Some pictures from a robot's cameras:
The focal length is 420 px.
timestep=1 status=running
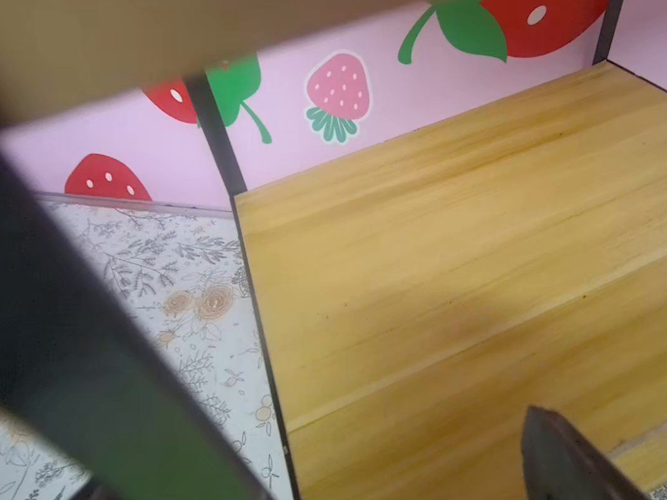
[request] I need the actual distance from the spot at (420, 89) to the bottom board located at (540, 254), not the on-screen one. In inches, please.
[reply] 8.6 in
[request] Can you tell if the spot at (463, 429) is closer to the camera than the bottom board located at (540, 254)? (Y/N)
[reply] Y
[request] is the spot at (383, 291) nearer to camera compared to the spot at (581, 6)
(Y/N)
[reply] Y
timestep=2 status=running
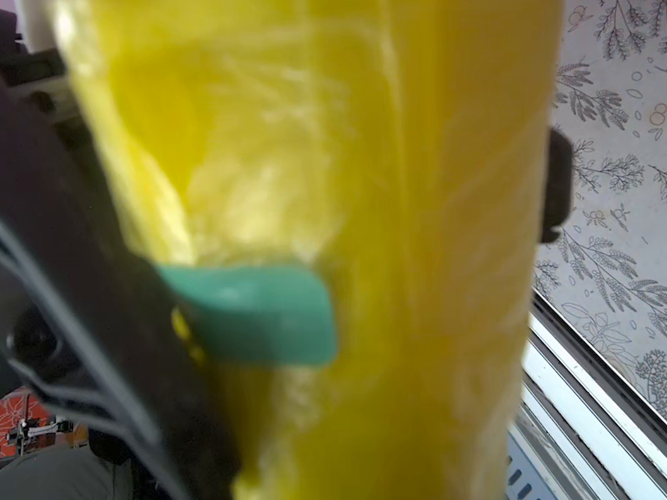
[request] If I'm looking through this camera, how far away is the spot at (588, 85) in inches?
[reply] 12.1 in
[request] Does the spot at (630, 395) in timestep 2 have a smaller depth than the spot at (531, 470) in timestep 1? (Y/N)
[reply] N
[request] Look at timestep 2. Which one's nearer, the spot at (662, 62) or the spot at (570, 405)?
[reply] the spot at (662, 62)
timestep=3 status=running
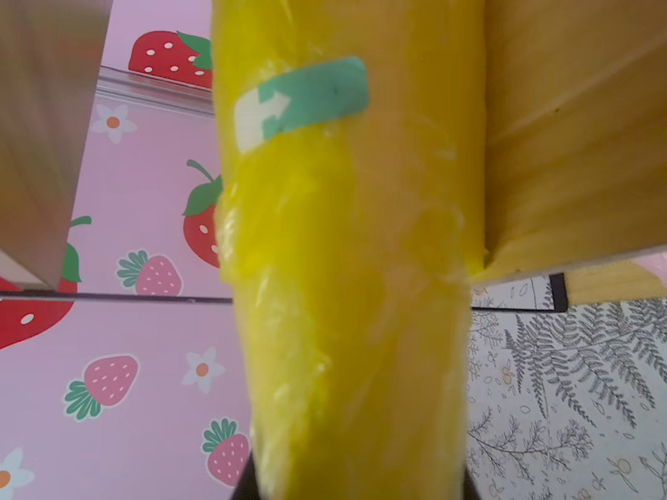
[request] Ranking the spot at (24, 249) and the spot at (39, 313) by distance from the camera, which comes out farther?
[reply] the spot at (39, 313)
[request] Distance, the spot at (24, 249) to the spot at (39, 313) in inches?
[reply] 23.1 in
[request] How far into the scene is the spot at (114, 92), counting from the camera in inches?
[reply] 26.5 in
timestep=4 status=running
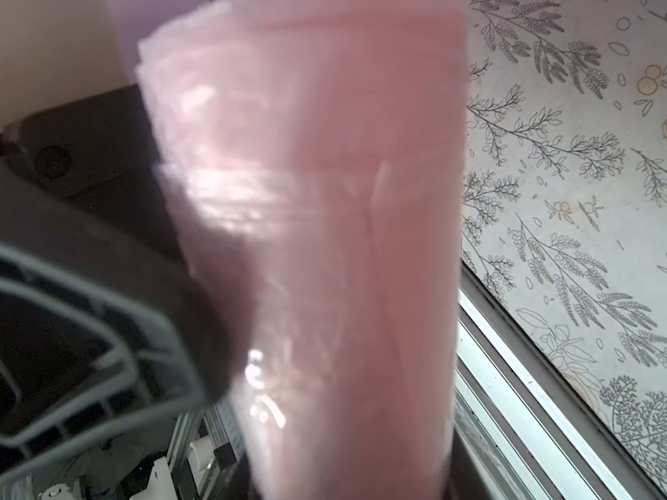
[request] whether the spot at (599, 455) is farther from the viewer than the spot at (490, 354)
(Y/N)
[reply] N
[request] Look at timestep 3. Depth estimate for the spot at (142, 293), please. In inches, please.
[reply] 26.5 in
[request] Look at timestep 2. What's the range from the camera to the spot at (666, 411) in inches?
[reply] 10.9 in
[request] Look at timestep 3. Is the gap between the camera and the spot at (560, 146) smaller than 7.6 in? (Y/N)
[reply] Y
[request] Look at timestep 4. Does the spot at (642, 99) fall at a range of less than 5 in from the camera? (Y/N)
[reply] N
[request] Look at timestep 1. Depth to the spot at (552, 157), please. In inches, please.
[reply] 9.7 in
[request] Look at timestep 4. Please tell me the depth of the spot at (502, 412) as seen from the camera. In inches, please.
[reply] 11.7 in
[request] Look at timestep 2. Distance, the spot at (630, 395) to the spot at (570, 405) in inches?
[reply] 1.7 in
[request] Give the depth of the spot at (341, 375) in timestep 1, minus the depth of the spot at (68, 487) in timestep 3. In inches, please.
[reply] -16.9 in
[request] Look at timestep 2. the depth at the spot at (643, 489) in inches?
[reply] 11.4 in
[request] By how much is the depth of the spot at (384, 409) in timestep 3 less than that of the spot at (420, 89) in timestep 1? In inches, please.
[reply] 11.8 in
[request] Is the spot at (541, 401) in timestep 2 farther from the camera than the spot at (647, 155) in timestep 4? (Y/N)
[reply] Y
